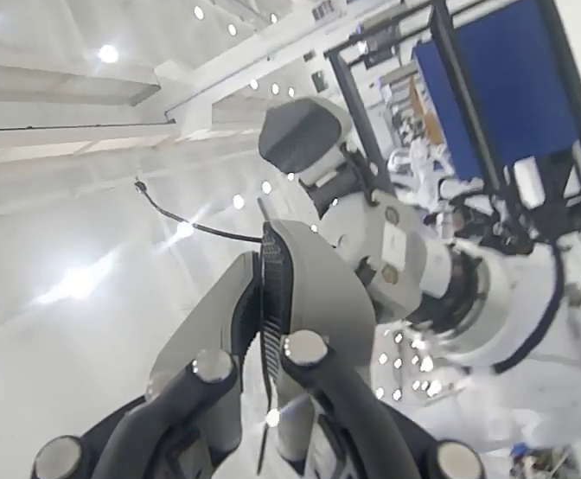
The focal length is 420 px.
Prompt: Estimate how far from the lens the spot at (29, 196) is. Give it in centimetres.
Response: 393.7 centimetres

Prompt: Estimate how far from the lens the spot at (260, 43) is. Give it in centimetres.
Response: 586.4 centimetres

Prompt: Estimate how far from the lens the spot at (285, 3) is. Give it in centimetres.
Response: 705.3 centimetres

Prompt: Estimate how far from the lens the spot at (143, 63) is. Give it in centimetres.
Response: 530.4 centimetres

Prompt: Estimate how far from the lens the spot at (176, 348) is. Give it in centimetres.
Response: 9.6 centimetres

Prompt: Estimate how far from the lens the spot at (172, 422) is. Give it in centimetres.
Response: 7.5 centimetres

